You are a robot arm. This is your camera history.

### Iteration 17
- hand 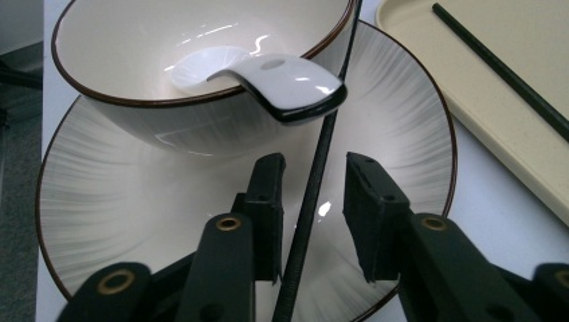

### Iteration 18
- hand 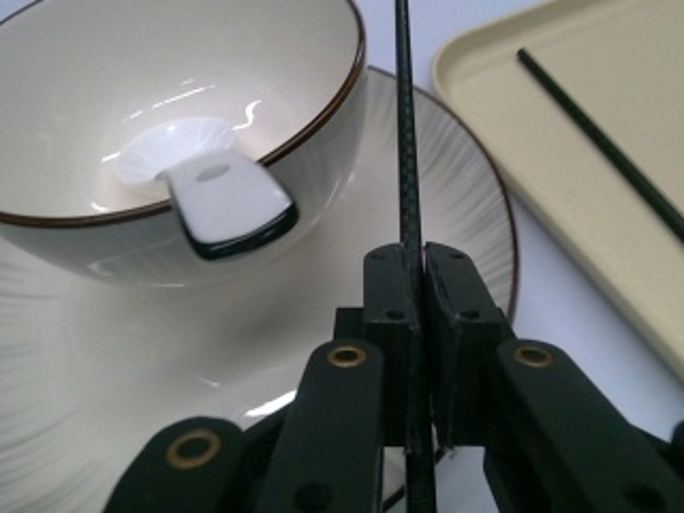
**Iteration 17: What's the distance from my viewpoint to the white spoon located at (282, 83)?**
Looking through the camera, the white spoon located at (282, 83) is about 6.3 centimetres away.

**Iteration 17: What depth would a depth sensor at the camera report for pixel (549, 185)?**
From the lens, pixel (549, 185) is about 13.1 centimetres away.

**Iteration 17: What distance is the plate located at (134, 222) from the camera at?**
The range from the camera to the plate located at (134, 222) is 13.8 centimetres.

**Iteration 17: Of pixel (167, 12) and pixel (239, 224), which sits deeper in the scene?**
Measured from the camera, the farther of pixel (167, 12) and pixel (239, 224) is pixel (167, 12).

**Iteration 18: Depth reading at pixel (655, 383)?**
Pixel (655, 383) is at a depth of 13.4 centimetres.

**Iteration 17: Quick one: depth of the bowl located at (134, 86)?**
The camera is separated from the bowl located at (134, 86) by 12.8 centimetres.

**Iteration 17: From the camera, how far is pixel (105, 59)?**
The estimated depth of pixel (105, 59) from the camera is 12.0 centimetres.

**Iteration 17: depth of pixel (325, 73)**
The camera is separated from pixel (325, 73) by 6.4 centimetres.

